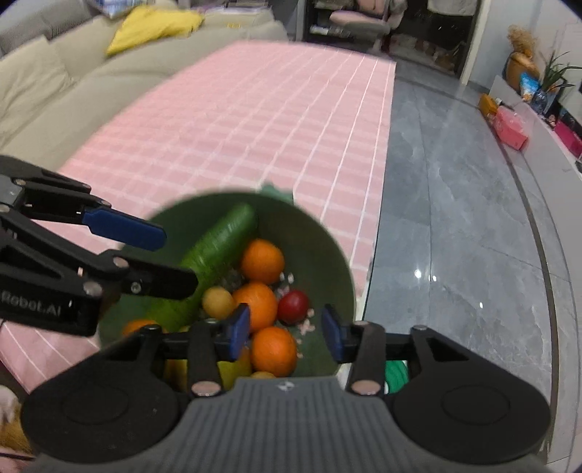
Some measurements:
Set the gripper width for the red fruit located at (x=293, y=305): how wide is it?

Approximately 2.8 centimetres

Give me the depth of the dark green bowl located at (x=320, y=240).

Approximately 22.2 centimetres

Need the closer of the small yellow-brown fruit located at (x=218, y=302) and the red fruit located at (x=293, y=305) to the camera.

The small yellow-brown fruit

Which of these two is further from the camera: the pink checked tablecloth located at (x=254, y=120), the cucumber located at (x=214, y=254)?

The pink checked tablecloth

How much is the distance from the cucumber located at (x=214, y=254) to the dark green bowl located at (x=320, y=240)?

Approximately 8.6 centimetres

